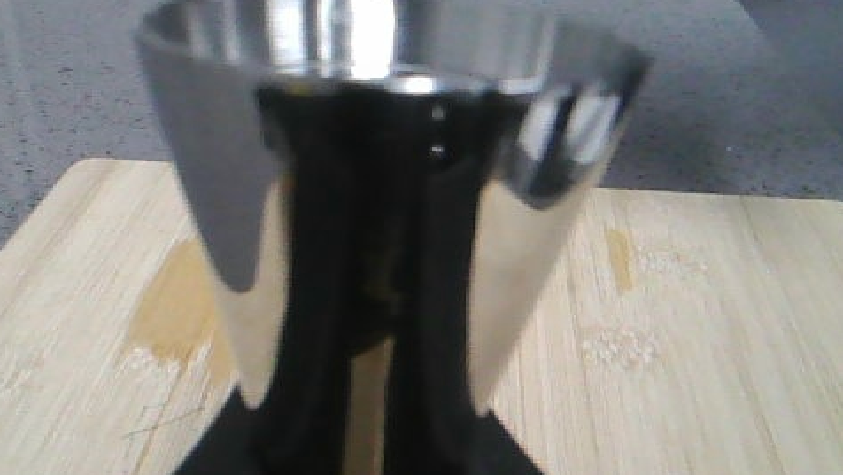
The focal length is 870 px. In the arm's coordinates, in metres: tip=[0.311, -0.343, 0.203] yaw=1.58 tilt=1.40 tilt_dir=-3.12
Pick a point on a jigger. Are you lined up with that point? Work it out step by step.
Jigger: pixel (388, 155)
Spot straight below the gripper: (353, 428)
Offset right in the image ≈ 0.005 m
Offset up in the image ≈ -0.032 m (measured parallel to the ground, though from here the point appears above the landing spot)
Image right, in the arm's axes = (cos(yaw), sin(yaw)) = (cos(1.58), sin(1.58)) = (-0.009, 1.000)
Image up, in the arm's axes = (-sin(yaw), cos(yaw)) = (-1.000, -0.009)
Move = offset right × image right + offset up × image up = 0.005 × (-0.009, 1.000) + (-0.032) × (-1.000, -0.009) = (0.032, 0.005) m
Target = tip + move = (0.311, -0.343) + (0.032, 0.005) = (0.343, -0.338) m
Length of the move = √(0.032² + 0.005²) = 0.032 m
Lined up (within 0.02 m)? 0.032 ≥ 0.02, so no
